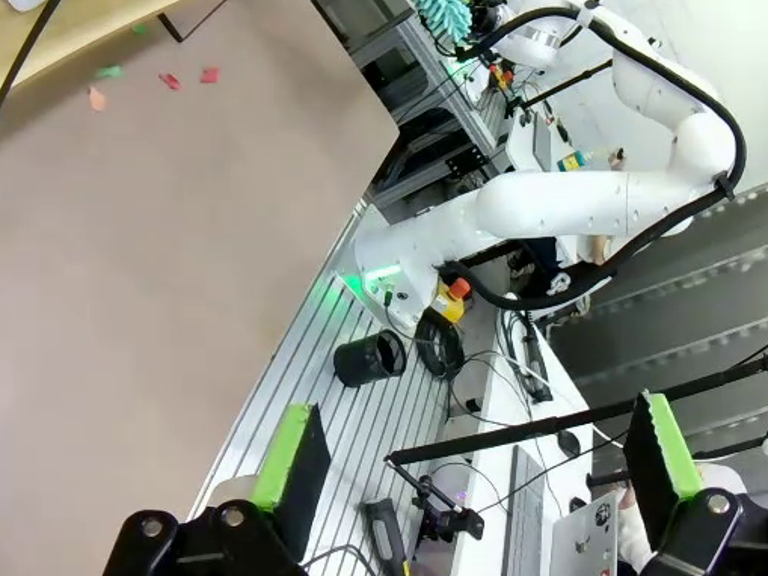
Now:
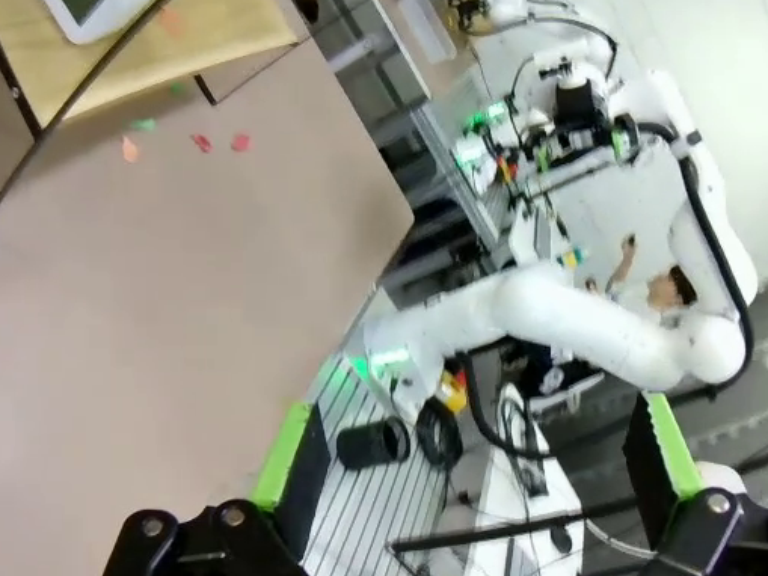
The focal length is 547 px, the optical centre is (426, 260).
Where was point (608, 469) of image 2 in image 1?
[621, 370]
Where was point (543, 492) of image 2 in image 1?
[548, 398]
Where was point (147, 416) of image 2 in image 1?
[133, 353]
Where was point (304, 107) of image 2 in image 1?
[276, 32]
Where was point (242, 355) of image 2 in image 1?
[224, 283]
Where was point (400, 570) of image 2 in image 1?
[405, 482]
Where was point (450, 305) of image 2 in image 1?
[438, 217]
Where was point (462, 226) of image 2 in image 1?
[459, 136]
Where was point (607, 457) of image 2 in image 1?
[619, 360]
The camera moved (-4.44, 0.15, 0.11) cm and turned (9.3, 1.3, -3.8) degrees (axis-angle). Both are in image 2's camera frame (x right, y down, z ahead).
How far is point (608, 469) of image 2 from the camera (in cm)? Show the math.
Same point in image 1: (621, 370)
Lens distortion: too large to triangulate
Depth ≈ 310.1 cm
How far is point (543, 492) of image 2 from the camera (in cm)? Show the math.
Same point in image 1: (548, 398)
Lens distortion: too large to triangulate
Depth ≈ 123.8 cm
